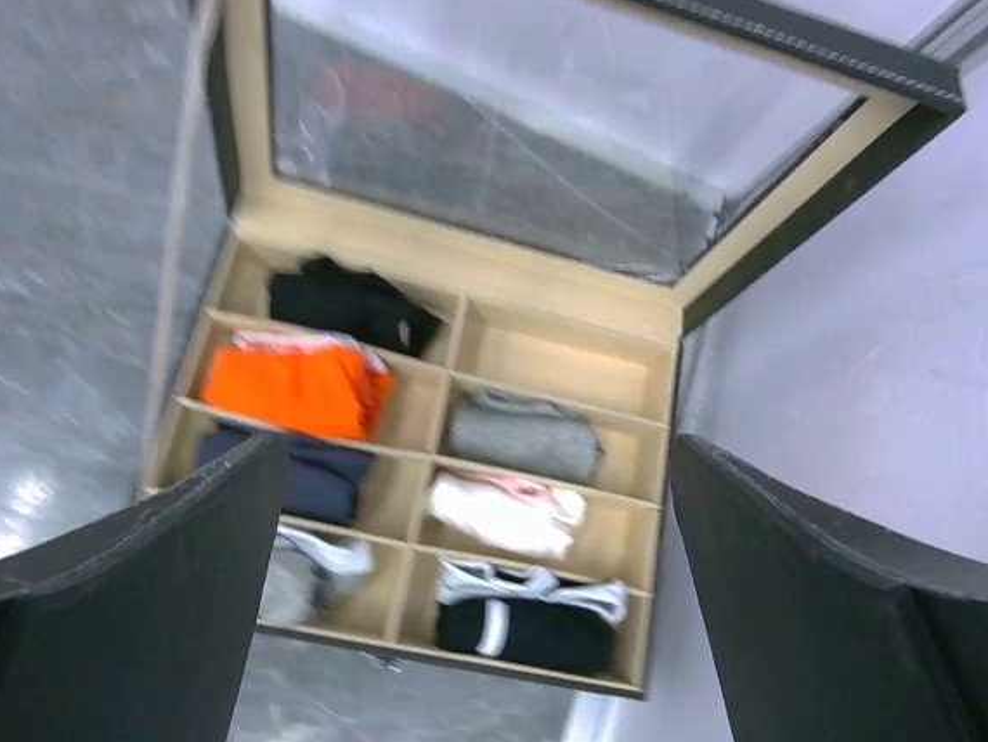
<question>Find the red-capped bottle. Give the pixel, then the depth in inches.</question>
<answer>No red-capped bottle in this image.</answer>
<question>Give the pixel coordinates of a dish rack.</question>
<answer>Dish rack not visible.</answer>
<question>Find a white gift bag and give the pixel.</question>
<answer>Not in view.</answer>
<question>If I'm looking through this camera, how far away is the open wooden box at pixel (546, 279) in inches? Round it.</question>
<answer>19</answer>
